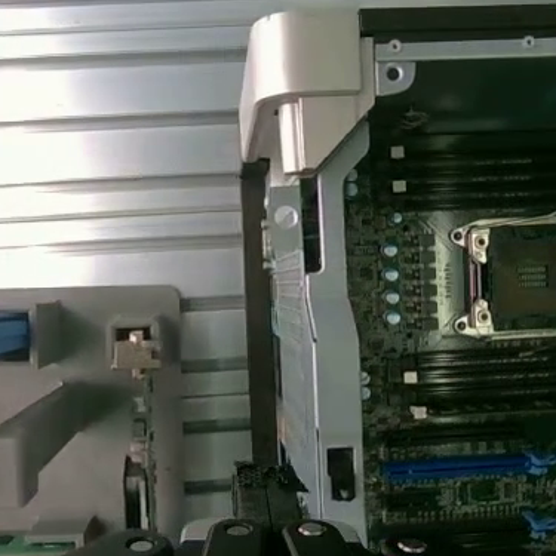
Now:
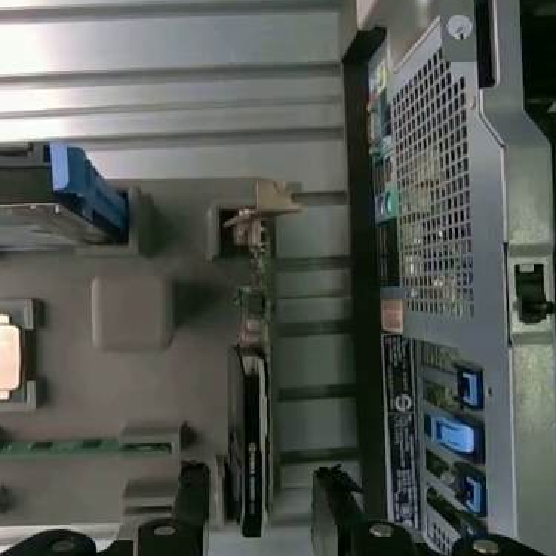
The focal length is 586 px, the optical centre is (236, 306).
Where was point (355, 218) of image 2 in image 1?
[251, 327]
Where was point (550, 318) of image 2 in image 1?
[359, 497]
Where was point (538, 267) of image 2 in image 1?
[348, 451]
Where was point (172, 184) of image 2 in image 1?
[81, 292]
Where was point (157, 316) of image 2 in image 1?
[14, 479]
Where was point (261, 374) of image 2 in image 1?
[142, 496]
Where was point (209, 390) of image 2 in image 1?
[118, 486]
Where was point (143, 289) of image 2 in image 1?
[0, 455]
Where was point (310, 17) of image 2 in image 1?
[213, 130]
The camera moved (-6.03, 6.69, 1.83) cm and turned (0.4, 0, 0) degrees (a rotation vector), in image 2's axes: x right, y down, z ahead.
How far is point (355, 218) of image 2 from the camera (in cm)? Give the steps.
In image 1: (251, 327)
Lens distortion: small
Without the rotation = (251, 327) rotated by (-0.4, 0, 0) degrees = (251, 331)
Parallax in y = 331 − 218 = 113 px
Pixels from centre = 331 − 306 = 25 px
Depth = (focal length × move down − pixels from centre × move ahead) ÷ parallax = (586 × 6.69 − 25 × 1.83) ÷ 113 = (3920.34 − 45.75) ÷ 113 = 3874.59 ÷ 113 = 34.3 cm
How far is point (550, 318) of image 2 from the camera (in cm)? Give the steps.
In image 1: (359, 497)
Lens distortion: small
Without the rotation = (359, 497) rotated by (-0.4, 0, 0) degrees = (359, 502)
Parallax in x = 359 − 550 = -191 px
Pixels from centre = 359 − 236 = 123 px
Depth = (focal length × move right − pixels from centre × move ahead) ÷ parallax = (586 × (-6.03) − 123 × 1.83) ÷ (-191) = (-3533.58 − 225.09) ÷ (-191) = -3758.67 ÷ (-191) = 19.7 cm
